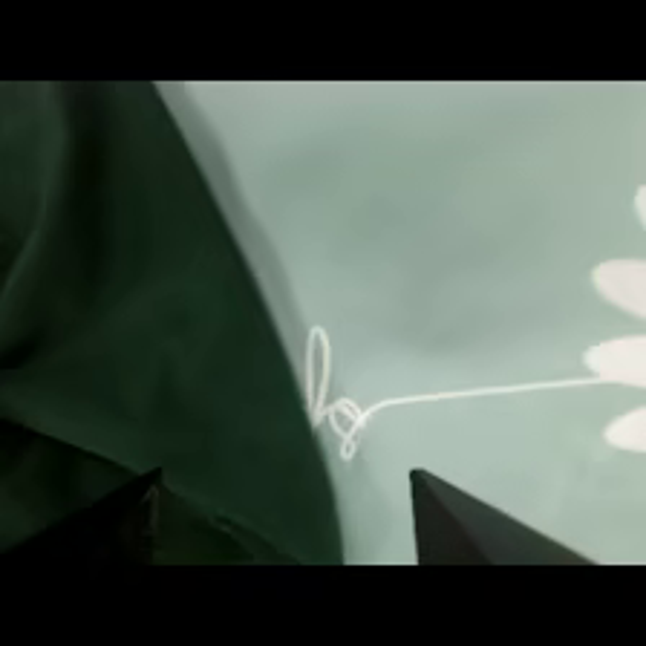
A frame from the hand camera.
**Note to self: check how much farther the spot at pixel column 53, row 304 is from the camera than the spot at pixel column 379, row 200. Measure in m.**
0.076 m

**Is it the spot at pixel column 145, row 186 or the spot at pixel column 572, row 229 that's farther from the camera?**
the spot at pixel column 145, row 186

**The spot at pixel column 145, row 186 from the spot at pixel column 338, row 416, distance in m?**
0.097 m

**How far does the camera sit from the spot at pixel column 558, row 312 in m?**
0.170 m

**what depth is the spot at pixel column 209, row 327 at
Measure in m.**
0.221 m

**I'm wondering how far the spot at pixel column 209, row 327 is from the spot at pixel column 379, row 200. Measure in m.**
0.075 m

